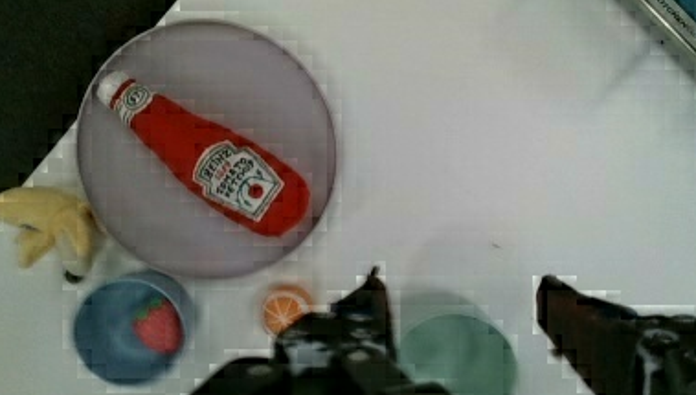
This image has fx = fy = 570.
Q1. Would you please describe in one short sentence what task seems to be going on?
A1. The gripper seems to be reaching for the green cup-like object between its fingers.

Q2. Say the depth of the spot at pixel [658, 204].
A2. Depth: 568 millimetres.

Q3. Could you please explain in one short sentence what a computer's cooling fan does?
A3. It moves air through the computer to carry heat away from its parts.

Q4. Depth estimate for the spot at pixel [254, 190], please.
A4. Estimated at 503 millimetres.

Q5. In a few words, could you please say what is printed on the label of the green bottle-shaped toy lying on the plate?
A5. It's red; label says Heinz Tomato Ketchup.

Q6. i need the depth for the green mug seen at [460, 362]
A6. Maybe 546 millimetres.

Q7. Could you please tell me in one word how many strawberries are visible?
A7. One

